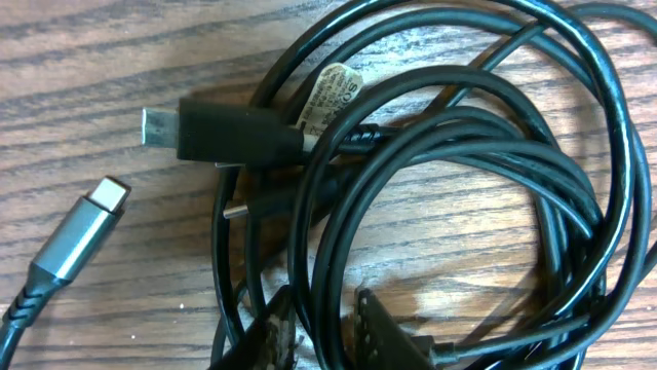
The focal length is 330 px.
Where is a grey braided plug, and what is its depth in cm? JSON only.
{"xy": [77, 231], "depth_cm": 9.2}
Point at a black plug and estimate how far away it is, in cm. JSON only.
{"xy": [221, 132], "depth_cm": 6.9}
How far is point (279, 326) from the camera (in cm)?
7.6
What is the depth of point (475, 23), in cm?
9.5
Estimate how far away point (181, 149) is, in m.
0.07
